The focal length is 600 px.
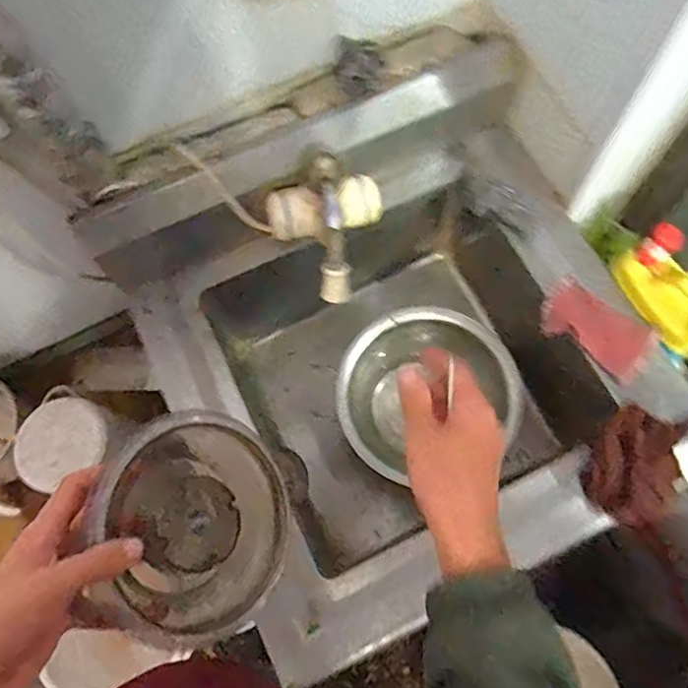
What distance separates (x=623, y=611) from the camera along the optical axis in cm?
104.0

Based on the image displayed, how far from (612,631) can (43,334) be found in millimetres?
1109

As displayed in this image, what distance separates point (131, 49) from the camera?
658 mm

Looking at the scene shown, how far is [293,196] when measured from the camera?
744mm

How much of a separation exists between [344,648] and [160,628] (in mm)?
290

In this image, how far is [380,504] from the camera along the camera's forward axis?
0.96 m

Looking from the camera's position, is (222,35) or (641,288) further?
(641,288)

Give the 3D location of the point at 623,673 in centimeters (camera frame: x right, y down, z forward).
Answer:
(47.3, 55.7, 100.6)

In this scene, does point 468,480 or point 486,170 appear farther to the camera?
point 486,170

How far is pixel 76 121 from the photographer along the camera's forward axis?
0.61 m

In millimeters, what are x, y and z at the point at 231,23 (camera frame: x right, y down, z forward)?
(-125, -359, 673)

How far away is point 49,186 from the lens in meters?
0.70

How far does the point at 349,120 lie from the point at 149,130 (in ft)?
0.81

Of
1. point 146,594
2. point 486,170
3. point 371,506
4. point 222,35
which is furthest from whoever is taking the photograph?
point 371,506

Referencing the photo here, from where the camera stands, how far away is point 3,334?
3.250 ft

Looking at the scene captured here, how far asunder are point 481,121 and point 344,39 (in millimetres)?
237

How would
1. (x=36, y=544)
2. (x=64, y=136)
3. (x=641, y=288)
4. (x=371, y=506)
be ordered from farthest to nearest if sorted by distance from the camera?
(x=371, y=506), (x=641, y=288), (x=64, y=136), (x=36, y=544)

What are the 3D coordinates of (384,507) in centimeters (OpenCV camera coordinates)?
(6.5, 26.2, 96.2)

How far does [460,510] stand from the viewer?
42.0cm

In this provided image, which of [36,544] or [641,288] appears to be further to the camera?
[641,288]

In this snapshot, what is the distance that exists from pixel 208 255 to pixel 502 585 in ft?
1.91

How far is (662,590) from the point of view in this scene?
3.304 feet

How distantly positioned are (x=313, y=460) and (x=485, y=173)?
528 mm
